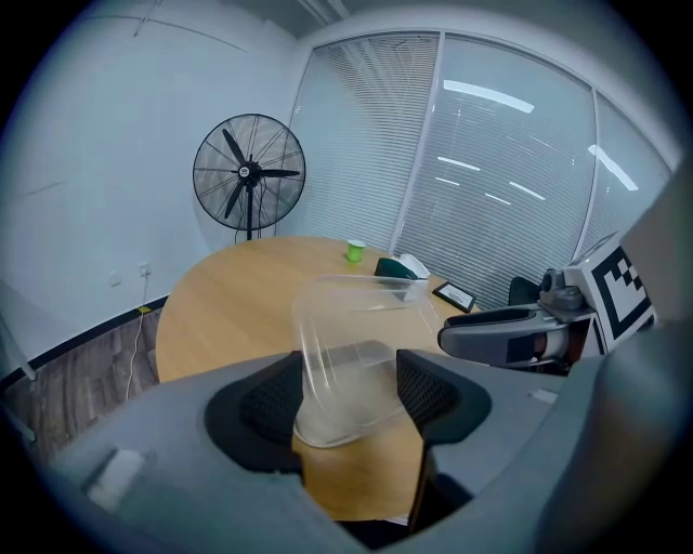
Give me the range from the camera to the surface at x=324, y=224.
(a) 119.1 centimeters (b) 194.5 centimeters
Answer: a
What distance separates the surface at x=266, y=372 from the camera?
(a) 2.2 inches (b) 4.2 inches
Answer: a
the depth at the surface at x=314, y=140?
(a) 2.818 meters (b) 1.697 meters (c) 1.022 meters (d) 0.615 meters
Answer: c
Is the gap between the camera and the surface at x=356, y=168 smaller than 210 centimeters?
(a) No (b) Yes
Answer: b
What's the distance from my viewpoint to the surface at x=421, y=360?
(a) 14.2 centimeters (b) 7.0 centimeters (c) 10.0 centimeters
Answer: b
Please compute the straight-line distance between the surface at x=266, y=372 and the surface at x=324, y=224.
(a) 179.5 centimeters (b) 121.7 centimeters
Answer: b
